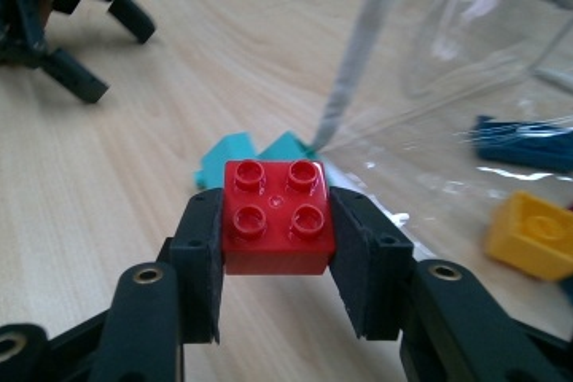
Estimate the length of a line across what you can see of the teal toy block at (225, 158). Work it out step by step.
Physical size ≈ 3.9 cm
Opposite edges: (197, 183), (249, 139)
Size in pixels = sqrt((249 - 197)^2 + (183 - 139)^2) = 68 px
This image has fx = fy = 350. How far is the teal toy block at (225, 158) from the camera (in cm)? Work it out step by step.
Depth = focal length * physical size / size in pixels = 350 * 3.9 / 68 = 20.1 cm
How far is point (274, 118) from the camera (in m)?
0.253
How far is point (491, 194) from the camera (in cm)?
21.1
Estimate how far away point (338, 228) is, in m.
0.090
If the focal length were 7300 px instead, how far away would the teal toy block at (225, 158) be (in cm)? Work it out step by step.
Depth = focal length * physical size / size in pixels = 7300 * 3.9 / 68 = 418.7 cm
